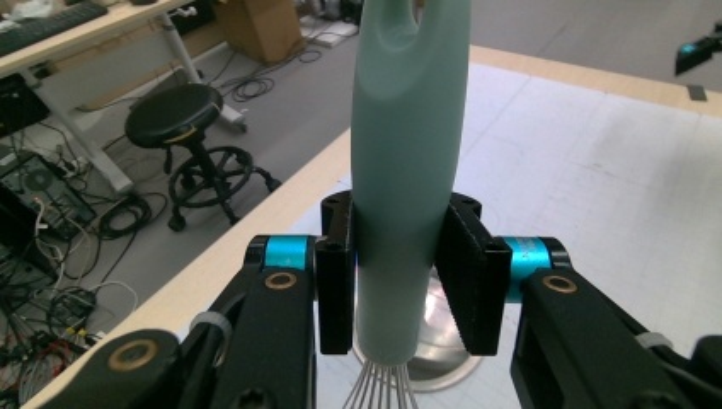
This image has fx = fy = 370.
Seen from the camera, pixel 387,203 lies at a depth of 9 cm.
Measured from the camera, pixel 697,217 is 43 cm away.
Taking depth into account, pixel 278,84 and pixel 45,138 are 125 cm apart.
